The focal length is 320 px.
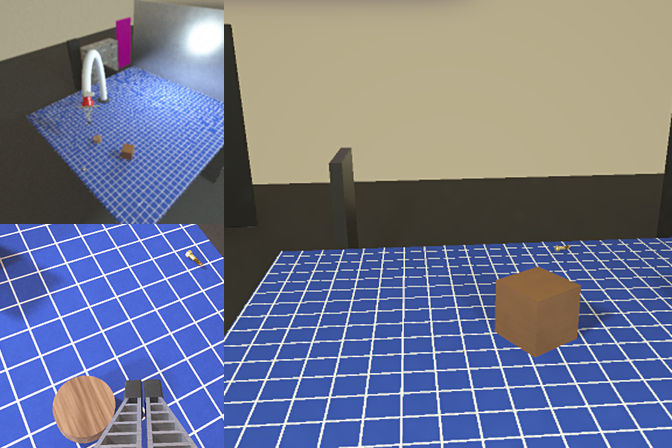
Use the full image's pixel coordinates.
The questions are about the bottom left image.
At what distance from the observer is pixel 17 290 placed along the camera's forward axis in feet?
1.084

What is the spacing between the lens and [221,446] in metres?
0.270

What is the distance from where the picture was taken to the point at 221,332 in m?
0.320

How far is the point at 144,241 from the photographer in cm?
37.1

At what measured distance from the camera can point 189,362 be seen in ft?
0.997

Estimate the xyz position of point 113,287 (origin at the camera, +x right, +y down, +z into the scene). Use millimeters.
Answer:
(2, -52, 338)

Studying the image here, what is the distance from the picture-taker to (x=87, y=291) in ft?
1.098

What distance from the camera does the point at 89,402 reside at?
0.838 ft

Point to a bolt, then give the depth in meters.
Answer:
(192,257), 0.357 meters

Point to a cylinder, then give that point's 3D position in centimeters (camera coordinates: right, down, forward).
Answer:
[84,409], at (-2.1, 5.6, 25.3)

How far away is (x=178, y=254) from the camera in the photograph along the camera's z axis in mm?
365
